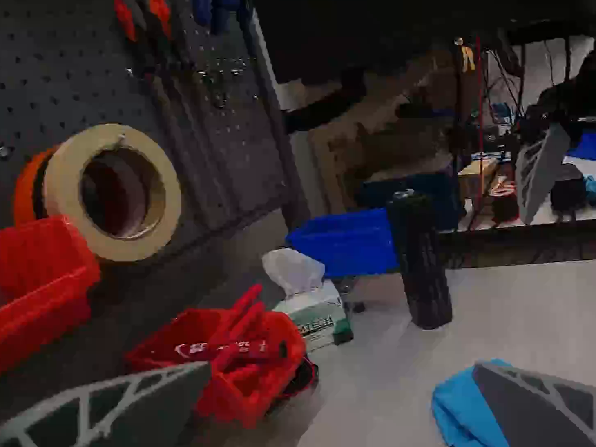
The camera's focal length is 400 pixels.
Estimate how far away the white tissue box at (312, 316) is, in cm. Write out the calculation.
Physical size: about 9.0 cm
Opposite edges: (302, 292), (325, 345)
Size in the image = sqrt((325 - 302)^2 + (345 - 292)^2) = 58 px
Depth = focal length * physical size / size in the image = 400 * 9.0 / 58 = 62.1 cm
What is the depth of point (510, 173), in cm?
98.6
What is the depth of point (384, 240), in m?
0.59
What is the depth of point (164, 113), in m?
0.48
